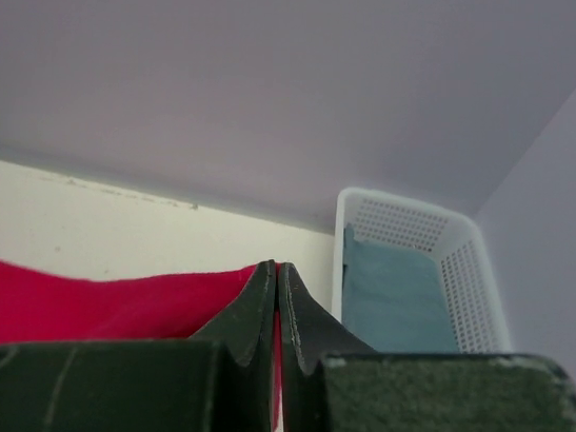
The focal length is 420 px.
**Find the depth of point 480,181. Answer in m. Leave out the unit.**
0.714

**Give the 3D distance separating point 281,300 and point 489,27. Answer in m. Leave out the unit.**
0.559

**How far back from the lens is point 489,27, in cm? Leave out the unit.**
52.8

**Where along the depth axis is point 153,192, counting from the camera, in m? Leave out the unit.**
0.783

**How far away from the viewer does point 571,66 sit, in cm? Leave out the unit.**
55.5

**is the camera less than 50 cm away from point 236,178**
No.

